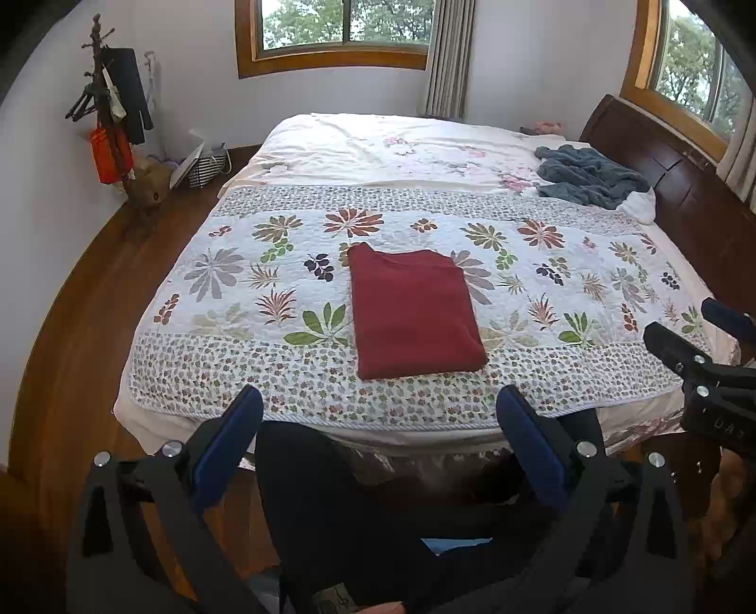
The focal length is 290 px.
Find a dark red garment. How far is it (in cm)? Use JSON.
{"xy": [416, 325], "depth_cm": 55.7}
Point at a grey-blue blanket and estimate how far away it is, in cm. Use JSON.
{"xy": [584, 177], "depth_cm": 101.2}
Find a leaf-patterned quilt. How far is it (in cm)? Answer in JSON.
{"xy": [565, 282], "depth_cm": 66.3}
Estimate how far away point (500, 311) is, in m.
0.599
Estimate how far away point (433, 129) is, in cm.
136.0
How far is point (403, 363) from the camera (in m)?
0.501
